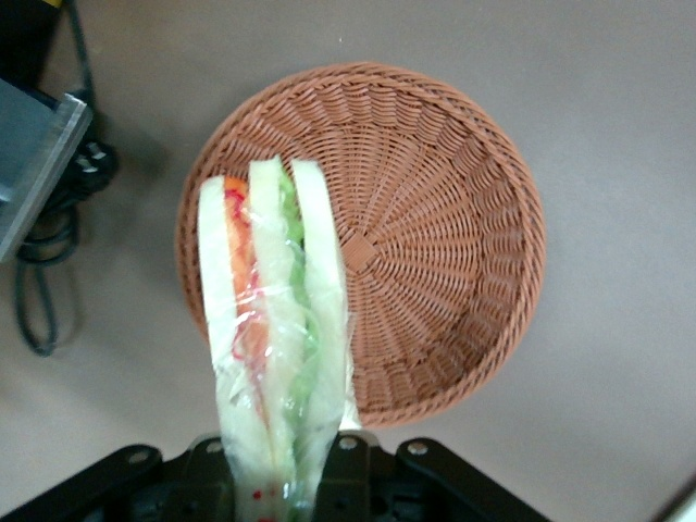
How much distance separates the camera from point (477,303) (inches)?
approximately 14.4 inches
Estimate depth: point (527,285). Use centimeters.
approximately 31.9 centimeters
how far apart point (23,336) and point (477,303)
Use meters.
approximately 0.453 meters
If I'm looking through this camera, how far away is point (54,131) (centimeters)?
approximately 31.3 centimeters
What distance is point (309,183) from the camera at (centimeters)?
approximately 17.6 centimeters
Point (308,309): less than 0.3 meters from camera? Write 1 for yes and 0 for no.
1
